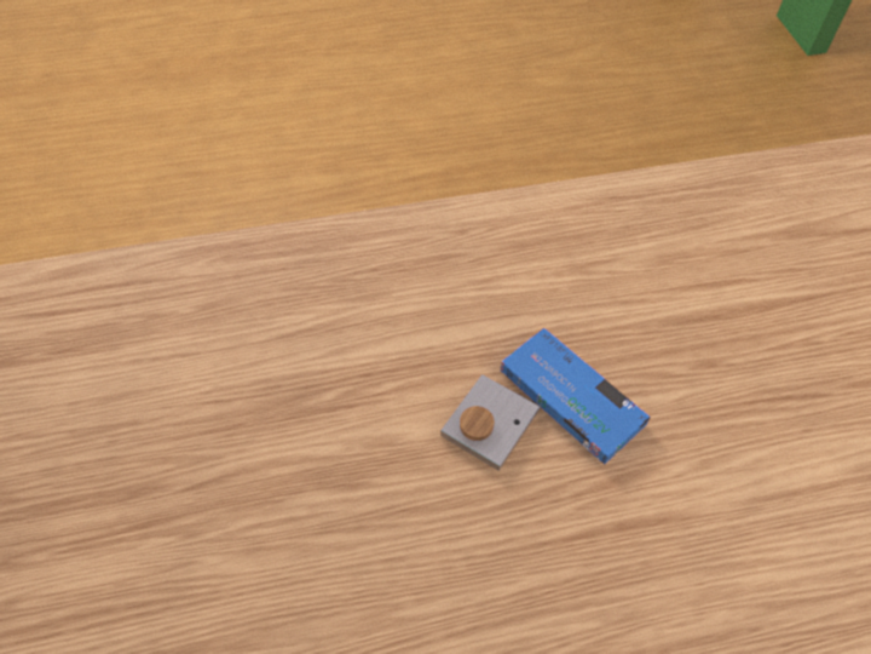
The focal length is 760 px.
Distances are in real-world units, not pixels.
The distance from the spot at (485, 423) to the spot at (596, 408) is 4 in.
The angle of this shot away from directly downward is 35°.
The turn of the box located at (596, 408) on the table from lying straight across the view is 48°.
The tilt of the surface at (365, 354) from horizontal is 0°.
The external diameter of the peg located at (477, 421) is 1 in.
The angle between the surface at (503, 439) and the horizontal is 0°.
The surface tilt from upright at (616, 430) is 90°.
